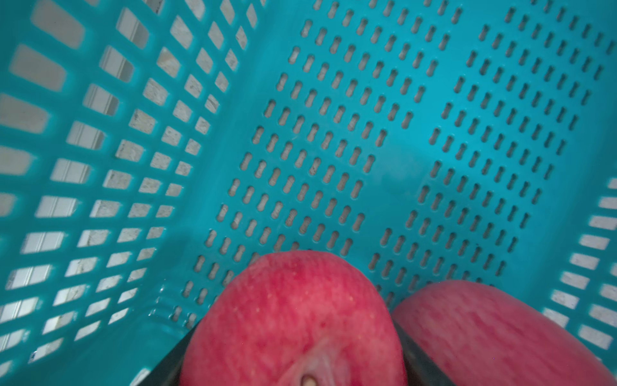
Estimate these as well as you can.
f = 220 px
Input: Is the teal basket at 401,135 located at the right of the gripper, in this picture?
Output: Yes
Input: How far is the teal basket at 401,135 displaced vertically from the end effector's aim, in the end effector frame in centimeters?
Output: 6.3cm up
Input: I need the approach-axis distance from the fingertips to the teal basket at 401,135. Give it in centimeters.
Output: 6.7cm
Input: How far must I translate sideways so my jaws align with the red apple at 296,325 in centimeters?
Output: 0.1cm to the left
